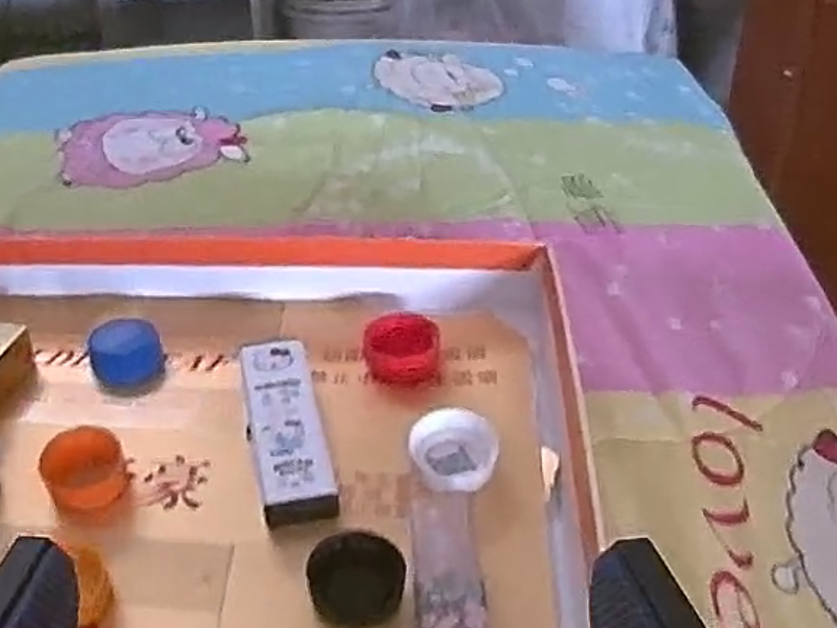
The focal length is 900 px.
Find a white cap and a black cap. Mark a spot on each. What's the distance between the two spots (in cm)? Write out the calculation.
White cap: at (454, 448), depth ≈ 30.2 cm
Black cap: at (355, 576), depth ≈ 26.1 cm
Gap across the image ≈ 4.7 cm
Depth gap = 30.2 − 26.1 = 4.1 cm
Distance = √(gap across the image² + depth gap²) = √(4.7² + 4.1²) = 6.2 cm
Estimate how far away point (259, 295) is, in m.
0.39
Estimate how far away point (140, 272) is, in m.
0.39
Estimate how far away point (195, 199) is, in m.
0.47
